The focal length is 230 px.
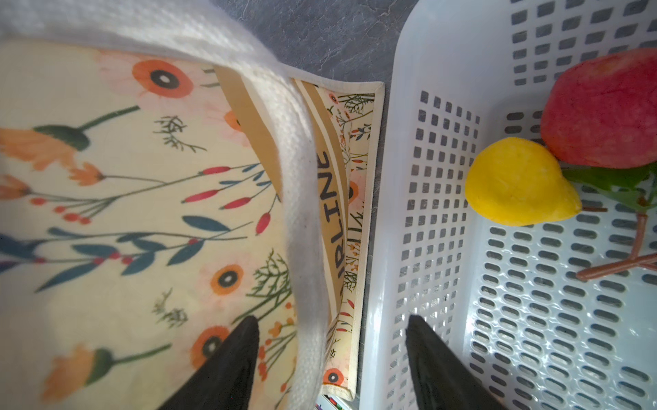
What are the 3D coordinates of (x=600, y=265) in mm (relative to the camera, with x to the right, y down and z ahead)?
(176, 42, 151)

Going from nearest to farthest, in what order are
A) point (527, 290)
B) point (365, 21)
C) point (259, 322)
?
point (259, 322), point (527, 290), point (365, 21)

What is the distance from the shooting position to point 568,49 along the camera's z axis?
0.428 feet

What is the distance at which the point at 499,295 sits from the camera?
18.7 cm

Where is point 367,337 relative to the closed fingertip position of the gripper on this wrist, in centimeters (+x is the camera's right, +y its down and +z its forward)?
(2.5, 3.8, 6.1)

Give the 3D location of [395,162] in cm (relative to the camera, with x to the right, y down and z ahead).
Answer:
(3.8, -2.0, 14.0)

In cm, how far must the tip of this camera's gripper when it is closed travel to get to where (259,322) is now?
4.6

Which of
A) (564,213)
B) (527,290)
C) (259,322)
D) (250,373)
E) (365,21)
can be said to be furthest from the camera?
(365,21)

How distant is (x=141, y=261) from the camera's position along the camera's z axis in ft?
0.302

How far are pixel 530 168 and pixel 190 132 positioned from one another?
190 mm

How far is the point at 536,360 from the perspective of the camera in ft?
0.574

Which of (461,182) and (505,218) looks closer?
(505,218)

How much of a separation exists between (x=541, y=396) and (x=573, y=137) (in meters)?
0.180

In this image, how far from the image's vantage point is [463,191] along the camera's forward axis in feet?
0.598

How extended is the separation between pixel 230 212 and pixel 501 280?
20.8cm

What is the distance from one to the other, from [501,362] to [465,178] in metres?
0.144

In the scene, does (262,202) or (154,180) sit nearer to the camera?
(154,180)

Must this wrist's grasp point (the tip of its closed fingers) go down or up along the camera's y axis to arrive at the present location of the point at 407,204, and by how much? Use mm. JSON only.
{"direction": "up", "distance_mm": 46}

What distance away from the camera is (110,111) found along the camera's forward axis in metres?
0.097

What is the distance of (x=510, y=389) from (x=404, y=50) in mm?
251

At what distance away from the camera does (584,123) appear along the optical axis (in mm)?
116

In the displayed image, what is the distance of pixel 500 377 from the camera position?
0.189 meters

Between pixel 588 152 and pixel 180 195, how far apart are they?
20.6 cm

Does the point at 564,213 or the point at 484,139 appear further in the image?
the point at 484,139

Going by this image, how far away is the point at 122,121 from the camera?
0.324ft

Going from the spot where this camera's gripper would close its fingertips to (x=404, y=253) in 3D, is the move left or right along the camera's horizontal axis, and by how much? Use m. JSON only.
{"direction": "right", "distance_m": 0.049}

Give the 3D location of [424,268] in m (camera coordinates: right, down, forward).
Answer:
(0.066, 0.048, 0.165)
